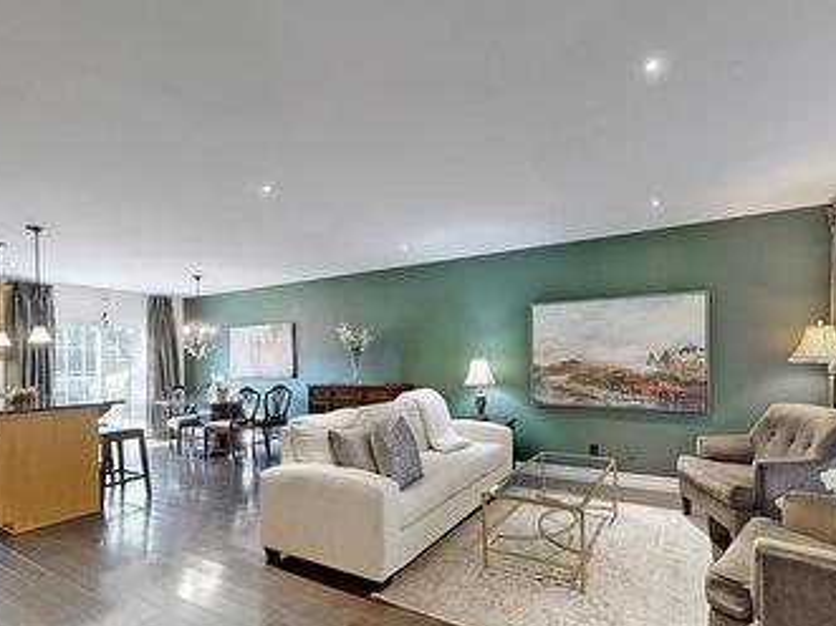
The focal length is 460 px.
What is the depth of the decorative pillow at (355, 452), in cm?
296.9
